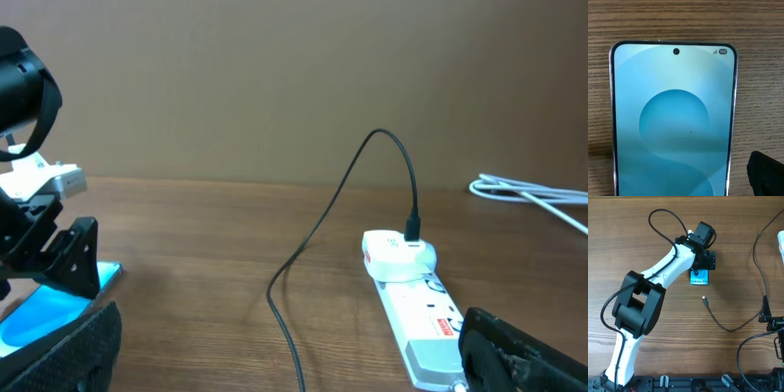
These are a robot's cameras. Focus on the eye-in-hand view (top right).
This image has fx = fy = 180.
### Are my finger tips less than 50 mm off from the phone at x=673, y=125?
Yes.

